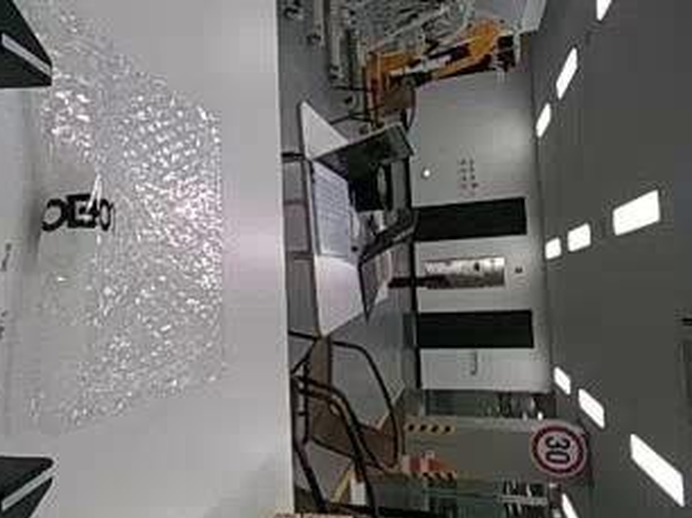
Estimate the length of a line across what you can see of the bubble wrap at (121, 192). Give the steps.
True size ≈ 25.2 cm
Endpoints: (114, 412), (126, 57)
Apparent size = √((126 - 114)² + (412 - 57)²) = 355 px
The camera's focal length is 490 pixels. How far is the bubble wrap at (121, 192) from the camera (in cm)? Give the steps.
Depth = focal length × true size / apparent size = 490 × 25.2 / 355 = 34.8 cm
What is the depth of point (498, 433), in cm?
552.7
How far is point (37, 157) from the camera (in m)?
0.29
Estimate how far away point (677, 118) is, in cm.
360.5
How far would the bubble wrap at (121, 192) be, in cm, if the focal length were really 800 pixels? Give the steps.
Depth = focal length × true size / apparent size = 800 × 25.2 / 355 = 56.8 cm
